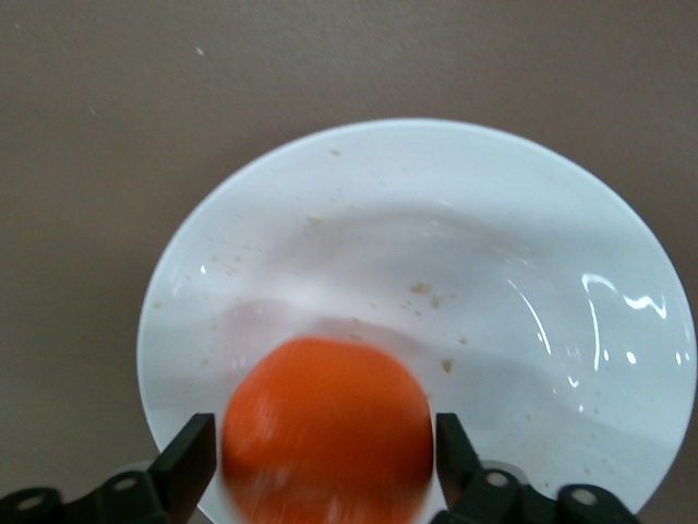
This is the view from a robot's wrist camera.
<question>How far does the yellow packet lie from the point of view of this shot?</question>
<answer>I can't find the yellow packet in this picture.</answer>
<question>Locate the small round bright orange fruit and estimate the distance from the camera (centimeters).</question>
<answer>(326, 428), 13.2 cm</answer>
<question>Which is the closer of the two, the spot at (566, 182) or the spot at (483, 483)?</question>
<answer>The spot at (483, 483)</answer>
